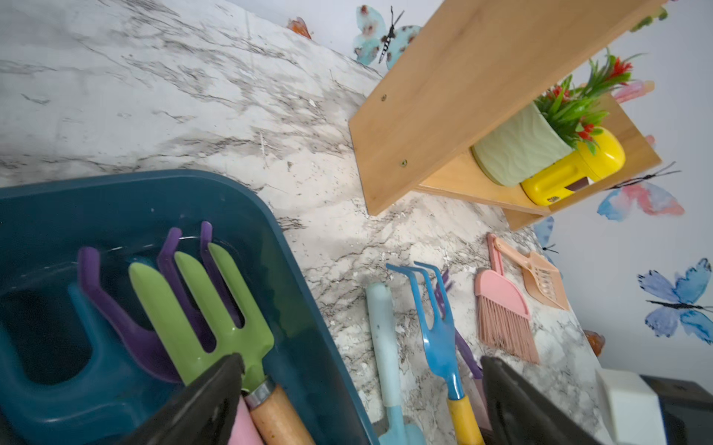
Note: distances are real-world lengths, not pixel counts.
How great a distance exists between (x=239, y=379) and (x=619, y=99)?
753 mm

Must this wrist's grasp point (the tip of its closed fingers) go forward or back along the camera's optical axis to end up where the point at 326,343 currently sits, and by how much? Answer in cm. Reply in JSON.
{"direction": "forward", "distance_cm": 6.3}

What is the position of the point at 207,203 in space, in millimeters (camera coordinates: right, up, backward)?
(-110, 15, -179)

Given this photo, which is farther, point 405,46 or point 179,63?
point 405,46

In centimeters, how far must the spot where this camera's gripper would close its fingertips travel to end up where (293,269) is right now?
8.8

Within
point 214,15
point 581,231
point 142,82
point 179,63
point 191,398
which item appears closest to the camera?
point 191,398

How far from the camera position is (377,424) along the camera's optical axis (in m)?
0.222

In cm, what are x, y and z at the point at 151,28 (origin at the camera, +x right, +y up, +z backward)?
(-21.8, 19.4, -26.1)

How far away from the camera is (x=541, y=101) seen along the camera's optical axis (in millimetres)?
313

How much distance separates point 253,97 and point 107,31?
13.0cm

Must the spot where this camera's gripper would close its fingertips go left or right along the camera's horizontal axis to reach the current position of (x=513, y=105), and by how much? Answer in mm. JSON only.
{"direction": "right", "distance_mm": 122}

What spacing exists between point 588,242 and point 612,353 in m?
0.217

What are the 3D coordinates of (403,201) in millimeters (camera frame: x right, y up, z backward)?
(63, 35, -368)

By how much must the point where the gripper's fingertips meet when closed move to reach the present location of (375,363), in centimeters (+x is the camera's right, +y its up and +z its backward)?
(1.5, -7.5, -14.9)

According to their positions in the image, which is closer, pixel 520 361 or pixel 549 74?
pixel 549 74

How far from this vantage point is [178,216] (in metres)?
0.179

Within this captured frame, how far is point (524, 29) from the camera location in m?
0.197

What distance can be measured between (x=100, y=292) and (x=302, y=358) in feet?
0.409

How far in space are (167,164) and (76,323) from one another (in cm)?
12.4

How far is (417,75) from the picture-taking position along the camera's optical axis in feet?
0.903

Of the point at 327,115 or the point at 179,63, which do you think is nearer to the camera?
the point at 179,63

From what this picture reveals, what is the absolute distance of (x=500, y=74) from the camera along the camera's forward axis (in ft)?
0.680

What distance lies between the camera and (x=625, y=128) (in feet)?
1.271

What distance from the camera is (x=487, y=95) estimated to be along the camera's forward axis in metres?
0.215

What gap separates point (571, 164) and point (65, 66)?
1.889 feet

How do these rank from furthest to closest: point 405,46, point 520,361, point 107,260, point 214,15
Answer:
point 405,46 → point 520,361 → point 214,15 → point 107,260

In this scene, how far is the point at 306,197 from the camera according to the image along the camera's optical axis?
27.9cm
